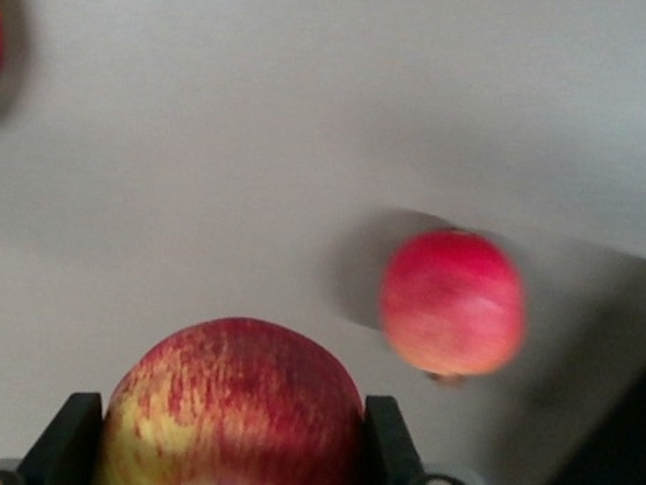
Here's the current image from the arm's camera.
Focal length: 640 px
Quick one: depth of the apple seen at 226,457?
[A] 10.6 inches
[B] 21.6 inches
[C] 5.2 inches
-> [C]
Camera-to-surface at 78,176 range?
[A] 23.5 inches
[B] 14.8 inches
-> [B]
From where the camera sits, does the surface at 127,112 lie nearer than the surface at 313,403?
[A] No
[B] Yes
-> [A]
How far are the apple seen at 226,457 and the surface at 273,81 from each other?
[A] 10.4 inches
[B] 3.4 inches
[C] 5.9 inches
-> [A]
At what distance from the camera does the surface at 447,170 appear?
[A] 14.7 inches
[B] 24.2 inches
-> [A]
In this picture, how far from the camera is the surface at 276,237?
[A] 15.2 inches
[B] 26.3 inches
-> [A]
Please report the distance between the lens and the surface at 273,81.
[A] 8.4 inches
[B] 14.1 inches
-> [B]
In this picture, how far from the camera is the surface at 507,245?
[A] 4.7 inches
[B] 15.3 inches
[C] 8.5 inches
-> [B]
